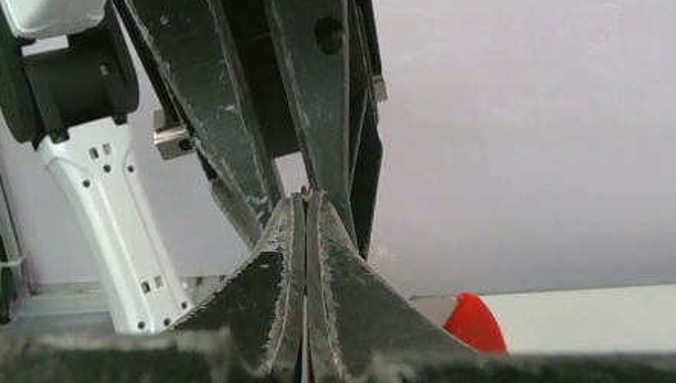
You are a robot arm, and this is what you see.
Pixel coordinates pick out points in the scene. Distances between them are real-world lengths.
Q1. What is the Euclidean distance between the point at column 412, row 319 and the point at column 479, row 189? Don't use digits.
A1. Seventy-four centimetres.

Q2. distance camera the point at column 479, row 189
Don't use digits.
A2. Eighty-one centimetres.

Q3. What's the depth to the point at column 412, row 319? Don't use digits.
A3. Nine centimetres.

